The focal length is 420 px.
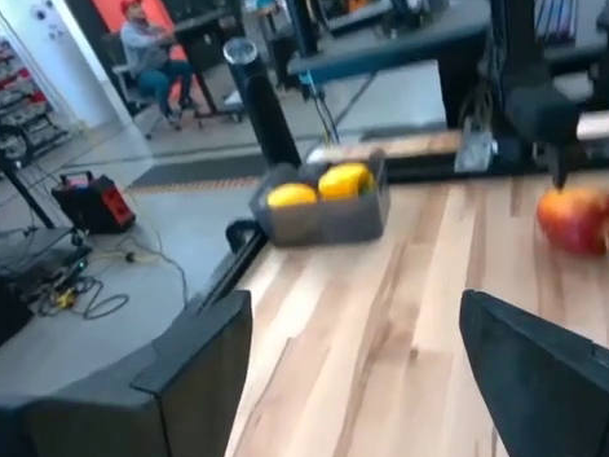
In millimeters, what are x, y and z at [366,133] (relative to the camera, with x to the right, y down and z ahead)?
(456, -688, 3053)

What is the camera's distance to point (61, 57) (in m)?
5.188

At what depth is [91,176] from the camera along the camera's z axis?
2892mm

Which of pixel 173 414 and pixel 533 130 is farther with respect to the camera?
pixel 533 130

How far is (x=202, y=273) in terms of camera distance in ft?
7.350

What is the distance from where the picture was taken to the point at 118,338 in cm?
201.0

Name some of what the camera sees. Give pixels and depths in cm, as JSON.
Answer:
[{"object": "apple", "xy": [582, 222], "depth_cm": 41.8}]

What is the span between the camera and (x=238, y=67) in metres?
1.500

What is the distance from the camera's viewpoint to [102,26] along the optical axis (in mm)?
5017

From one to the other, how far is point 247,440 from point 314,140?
2.849m

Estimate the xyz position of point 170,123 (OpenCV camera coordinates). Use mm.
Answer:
(-1581, -1235, 5009)

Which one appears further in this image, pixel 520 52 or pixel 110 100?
pixel 110 100

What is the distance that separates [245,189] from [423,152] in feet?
7.559

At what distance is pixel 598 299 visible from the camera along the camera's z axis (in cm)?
40.1

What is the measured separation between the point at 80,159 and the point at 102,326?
3425 millimetres

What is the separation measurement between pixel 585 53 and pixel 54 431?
3.175 ft

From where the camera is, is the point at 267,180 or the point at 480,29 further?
the point at 480,29

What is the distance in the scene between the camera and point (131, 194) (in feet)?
11.644
